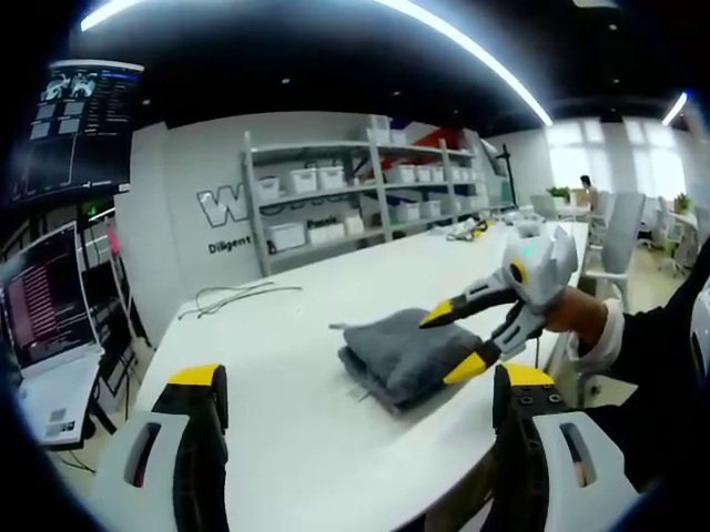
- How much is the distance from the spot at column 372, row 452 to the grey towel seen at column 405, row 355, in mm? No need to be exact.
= 145
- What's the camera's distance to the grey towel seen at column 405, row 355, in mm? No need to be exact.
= 308
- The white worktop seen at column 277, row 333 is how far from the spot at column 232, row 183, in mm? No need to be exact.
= 2918
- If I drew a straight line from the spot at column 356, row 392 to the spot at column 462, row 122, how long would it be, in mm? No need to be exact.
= 6060
